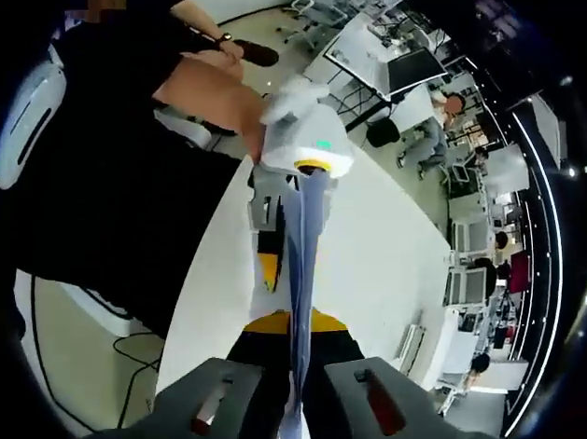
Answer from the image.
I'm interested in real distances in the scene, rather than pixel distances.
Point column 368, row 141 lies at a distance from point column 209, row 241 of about 191.3 cm.
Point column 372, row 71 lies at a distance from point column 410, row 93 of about 121.6 cm.
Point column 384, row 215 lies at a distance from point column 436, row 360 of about 64.9 cm.
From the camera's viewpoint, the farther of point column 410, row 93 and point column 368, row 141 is point column 368, row 141.
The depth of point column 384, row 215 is 59.2 cm.
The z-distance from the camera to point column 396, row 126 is 160.4 cm.
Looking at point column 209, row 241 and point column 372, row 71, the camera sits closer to point column 209, row 241.
